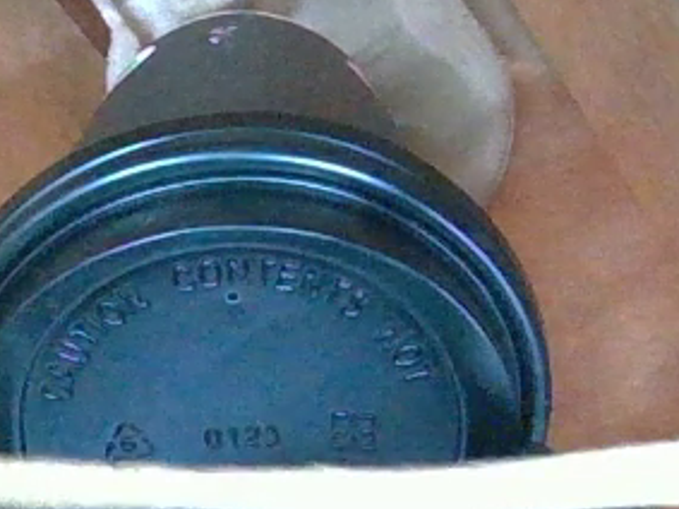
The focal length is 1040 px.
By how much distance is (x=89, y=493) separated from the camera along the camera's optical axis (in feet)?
0.41

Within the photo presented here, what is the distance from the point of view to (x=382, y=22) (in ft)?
0.89

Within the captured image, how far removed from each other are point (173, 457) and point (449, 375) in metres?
0.04

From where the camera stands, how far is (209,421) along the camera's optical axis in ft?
0.43

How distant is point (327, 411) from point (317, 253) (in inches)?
0.86

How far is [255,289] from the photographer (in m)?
0.13

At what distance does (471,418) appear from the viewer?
13.6 cm

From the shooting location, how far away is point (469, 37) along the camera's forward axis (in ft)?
0.91

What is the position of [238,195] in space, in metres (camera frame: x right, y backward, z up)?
(-0.013, -0.128, 0.007)

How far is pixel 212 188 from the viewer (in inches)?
5.07

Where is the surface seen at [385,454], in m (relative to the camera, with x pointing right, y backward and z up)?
(0.006, -0.135, -0.026)

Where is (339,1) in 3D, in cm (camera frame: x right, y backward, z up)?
(-0.1, -26.9, 6.3)

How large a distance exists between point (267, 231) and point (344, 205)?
1.1cm

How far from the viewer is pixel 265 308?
127mm

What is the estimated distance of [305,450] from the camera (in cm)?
13.4

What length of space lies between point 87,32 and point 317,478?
16.9 centimetres

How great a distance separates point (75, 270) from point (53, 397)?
1.7cm
